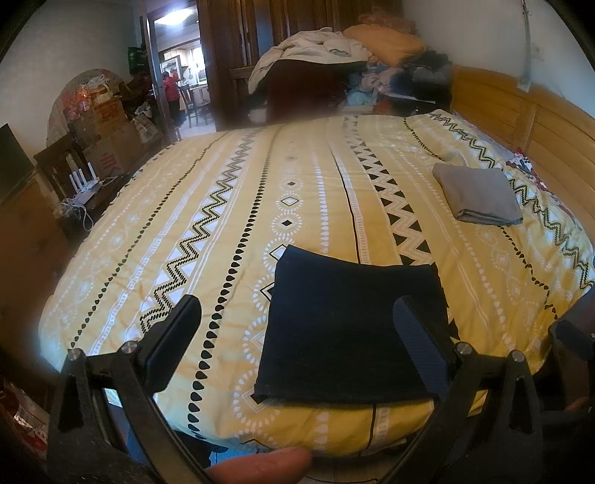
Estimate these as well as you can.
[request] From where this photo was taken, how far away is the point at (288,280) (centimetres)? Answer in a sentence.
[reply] From the viewpoint of this photo, the point at (288,280) is 37.4cm away.
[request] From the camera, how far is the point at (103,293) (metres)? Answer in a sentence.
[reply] From the lens, the point at (103,293) is about 0.381m away.
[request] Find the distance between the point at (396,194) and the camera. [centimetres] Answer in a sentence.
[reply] The point at (396,194) sits 60.3cm from the camera.
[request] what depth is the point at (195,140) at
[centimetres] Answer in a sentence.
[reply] The point at (195,140) sits 110.5cm from the camera.
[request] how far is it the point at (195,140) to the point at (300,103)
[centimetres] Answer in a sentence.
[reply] The Euclidean distance from the point at (195,140) to the point at (300,103) measures 74.5cm.
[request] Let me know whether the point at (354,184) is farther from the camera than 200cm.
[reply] No.
